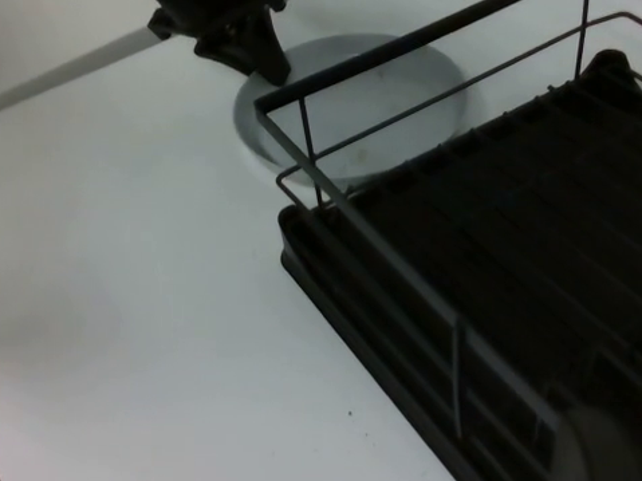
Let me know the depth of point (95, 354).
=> 50.7 centimetres
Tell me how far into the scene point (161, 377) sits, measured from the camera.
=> 48.9 centimetres
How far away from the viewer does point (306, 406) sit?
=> 46.1 centimetres
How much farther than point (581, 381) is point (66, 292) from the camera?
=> 10.8 centimetres
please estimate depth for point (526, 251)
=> 49.9 centimetres
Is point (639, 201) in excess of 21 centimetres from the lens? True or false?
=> true
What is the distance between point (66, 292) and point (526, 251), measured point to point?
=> 30.0 centimetres
